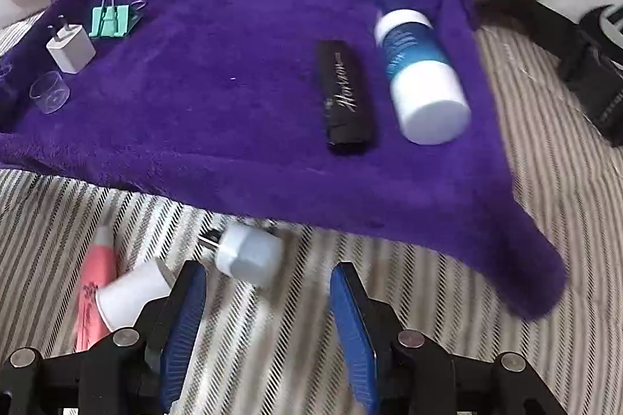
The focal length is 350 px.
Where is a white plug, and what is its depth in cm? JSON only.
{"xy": [249, 252], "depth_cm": 13.5}
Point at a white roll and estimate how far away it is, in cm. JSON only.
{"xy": [134, 296], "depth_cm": 12.3}
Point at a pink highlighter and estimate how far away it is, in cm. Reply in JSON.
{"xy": [88, 295], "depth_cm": 14.1}
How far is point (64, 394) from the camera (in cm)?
6.1
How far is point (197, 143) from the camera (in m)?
0.185
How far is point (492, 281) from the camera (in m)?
0.132
